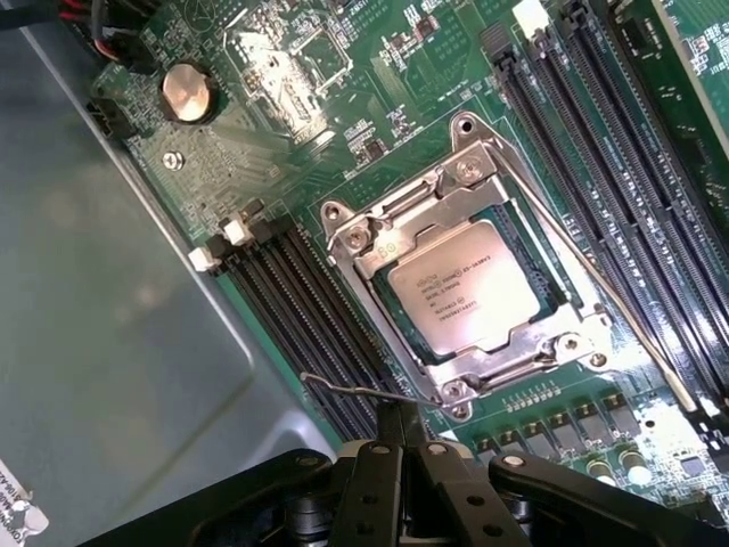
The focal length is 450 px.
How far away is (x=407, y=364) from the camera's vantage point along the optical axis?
182 mm

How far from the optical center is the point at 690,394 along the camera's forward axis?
15.3 cm

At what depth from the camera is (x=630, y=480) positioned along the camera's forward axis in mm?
168

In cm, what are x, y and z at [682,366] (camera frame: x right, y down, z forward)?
(10.9, 3.0, 15.1)

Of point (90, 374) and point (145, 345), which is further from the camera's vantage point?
point (145, 345)

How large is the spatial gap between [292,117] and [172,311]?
85 millimetres

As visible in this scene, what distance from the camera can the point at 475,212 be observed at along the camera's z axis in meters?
0.15

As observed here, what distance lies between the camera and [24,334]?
12.2 centimetres

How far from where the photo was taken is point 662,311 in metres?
0.15

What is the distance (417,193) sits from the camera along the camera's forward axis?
152mm

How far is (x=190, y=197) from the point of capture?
18.5 centimetres

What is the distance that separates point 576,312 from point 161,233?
0.16 m

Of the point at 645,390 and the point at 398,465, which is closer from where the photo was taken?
the point at 398,465

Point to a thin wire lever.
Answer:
[354,391]

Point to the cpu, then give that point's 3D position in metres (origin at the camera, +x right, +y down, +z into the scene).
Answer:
[463,287], at (0.035, 0.003, 0.157)

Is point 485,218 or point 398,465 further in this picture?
point 485,218

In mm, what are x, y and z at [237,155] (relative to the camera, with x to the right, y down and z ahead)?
(-49, -48, 173)

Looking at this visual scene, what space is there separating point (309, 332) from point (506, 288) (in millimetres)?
81

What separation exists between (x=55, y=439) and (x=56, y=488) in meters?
0.01
